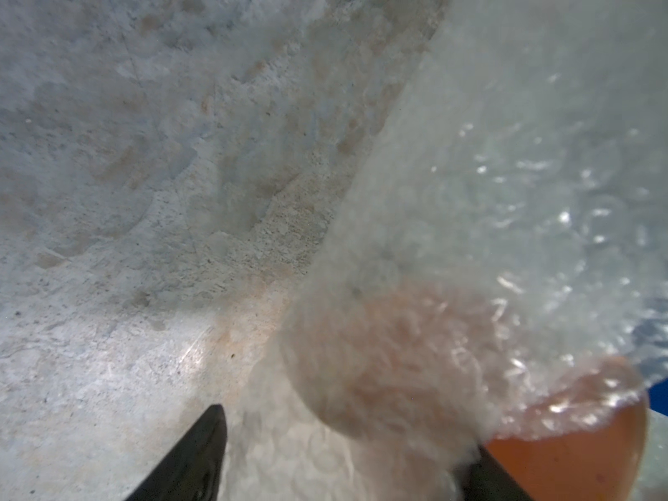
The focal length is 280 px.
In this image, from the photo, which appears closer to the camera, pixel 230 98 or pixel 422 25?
pixel 230 98

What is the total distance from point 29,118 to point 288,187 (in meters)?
0.097

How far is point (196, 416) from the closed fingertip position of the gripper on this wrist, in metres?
0.085

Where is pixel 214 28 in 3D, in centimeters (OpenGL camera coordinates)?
(-4.8, 8.4, -11.2)

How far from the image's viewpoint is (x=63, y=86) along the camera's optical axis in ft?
0.322

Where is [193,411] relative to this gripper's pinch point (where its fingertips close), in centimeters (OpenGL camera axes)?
(-6.8, -2.5, -4.4)

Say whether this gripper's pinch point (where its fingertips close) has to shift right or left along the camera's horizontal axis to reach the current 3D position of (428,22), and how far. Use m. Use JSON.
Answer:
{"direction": "right", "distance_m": 0.051}

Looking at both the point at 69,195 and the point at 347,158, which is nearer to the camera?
the point at 69,195

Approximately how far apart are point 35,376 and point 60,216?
0.065 metres

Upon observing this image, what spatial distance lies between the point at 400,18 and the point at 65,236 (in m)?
0.173

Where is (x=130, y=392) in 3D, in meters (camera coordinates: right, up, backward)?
(-0.094, -0.062, -0.125)

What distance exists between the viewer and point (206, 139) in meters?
0.118

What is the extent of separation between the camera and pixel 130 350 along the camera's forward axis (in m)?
0.122

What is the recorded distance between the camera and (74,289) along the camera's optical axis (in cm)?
11.0

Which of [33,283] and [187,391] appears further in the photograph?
[187,391]

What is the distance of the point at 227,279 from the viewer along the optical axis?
13.2 cm

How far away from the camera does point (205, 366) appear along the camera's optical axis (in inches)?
5.36

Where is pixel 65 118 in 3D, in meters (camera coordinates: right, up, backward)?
(-0.100, 0.046, -0.100)

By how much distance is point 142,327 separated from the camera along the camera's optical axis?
0.401ft

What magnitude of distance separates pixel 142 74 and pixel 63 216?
0.060m

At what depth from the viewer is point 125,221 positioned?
11.3 cm

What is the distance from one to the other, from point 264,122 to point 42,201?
90 millimetres

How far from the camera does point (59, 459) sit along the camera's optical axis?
0.120 meters

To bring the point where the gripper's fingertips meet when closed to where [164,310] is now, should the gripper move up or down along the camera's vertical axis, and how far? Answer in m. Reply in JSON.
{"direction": "up", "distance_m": 0.026}
